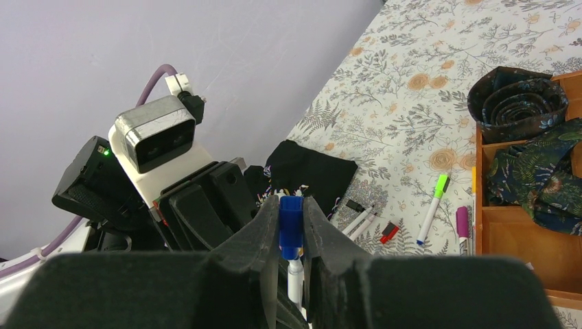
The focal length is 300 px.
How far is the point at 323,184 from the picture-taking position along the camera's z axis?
1.812 ft

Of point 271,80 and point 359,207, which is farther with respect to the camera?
point 271,80

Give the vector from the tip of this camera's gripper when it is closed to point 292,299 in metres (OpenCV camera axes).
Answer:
(0.000, 0.067, 0.041)

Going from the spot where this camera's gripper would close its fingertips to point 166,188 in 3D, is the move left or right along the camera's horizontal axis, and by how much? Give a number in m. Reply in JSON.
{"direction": "left", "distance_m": 0.090}

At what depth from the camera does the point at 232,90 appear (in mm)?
690

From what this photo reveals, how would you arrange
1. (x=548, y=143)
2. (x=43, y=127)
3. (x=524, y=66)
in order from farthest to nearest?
1. (x=43, y=127)
2. (x=524, y=66)
3. (x=548, y=143)

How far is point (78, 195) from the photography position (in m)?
0.238

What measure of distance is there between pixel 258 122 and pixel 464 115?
461mm

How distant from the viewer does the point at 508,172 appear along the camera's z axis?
1.037ft

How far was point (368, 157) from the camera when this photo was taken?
0.549 meters

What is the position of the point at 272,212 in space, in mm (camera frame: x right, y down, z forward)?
(-8, 18, 117)

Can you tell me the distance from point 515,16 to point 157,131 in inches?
23.42

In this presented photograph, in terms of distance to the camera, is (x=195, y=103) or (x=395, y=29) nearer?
(x=195, y=103)

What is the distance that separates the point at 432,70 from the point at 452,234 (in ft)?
1.035

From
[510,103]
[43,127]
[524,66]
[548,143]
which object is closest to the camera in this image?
[548,143]

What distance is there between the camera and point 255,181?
0.657 metres

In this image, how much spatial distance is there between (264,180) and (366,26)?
52.2cm

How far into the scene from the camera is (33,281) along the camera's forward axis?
0.110ft

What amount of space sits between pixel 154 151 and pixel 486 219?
1.220 feet

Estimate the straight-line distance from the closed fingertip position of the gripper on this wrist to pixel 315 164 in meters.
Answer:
0.448

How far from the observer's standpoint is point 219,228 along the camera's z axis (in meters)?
0.204

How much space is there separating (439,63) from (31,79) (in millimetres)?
721

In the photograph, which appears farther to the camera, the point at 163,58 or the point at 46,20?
the point at 163,58

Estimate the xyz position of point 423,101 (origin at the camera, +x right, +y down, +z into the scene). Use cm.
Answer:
(23.2, -12.0, 52.9)

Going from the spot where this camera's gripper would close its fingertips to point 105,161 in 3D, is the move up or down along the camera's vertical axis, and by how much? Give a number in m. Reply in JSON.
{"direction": "up", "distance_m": 0.023}

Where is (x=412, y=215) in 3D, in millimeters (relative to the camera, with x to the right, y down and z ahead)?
(177, 71, 444)

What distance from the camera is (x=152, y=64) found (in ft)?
1.927
